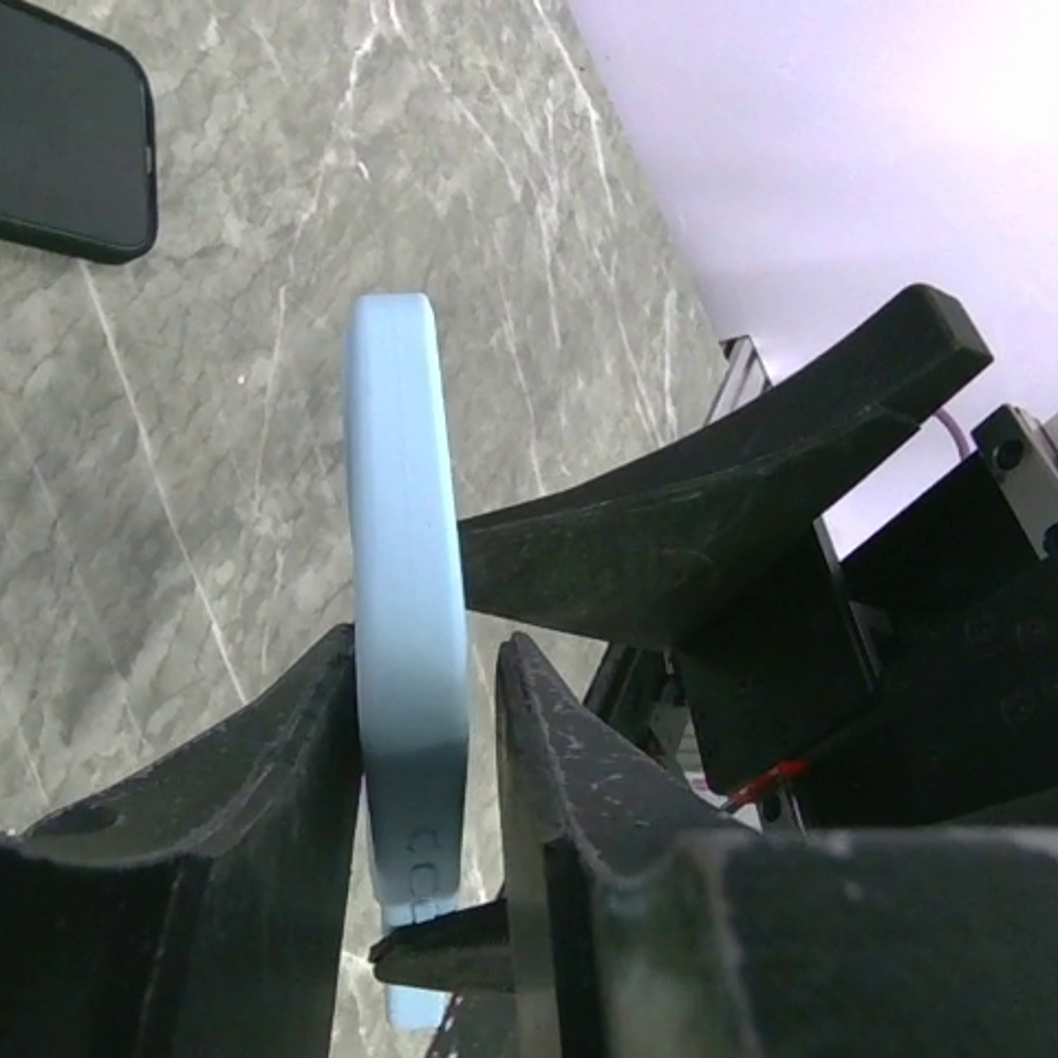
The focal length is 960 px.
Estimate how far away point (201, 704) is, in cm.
32.7
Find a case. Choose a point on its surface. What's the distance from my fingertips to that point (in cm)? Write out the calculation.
Where the fingertips would meet: pixel (432, 647), depth ≈ 14.9 cm
Case: pixel (400, 444), depth ≈ 11.6 cm
Ahead = object depth - fingertip depth = 11.6 - 14.9 = -3.3 cm
Right of the fingertips ≈ -0.3 cm
Down from the fingertips ≈ -2.9 cm
Total distance = √(ahead² + right² + down²) = √((-3.3)² + (-0.3)² + (-2.9)²) = 4.4 cm
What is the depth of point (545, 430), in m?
0.510
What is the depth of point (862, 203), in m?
0.631
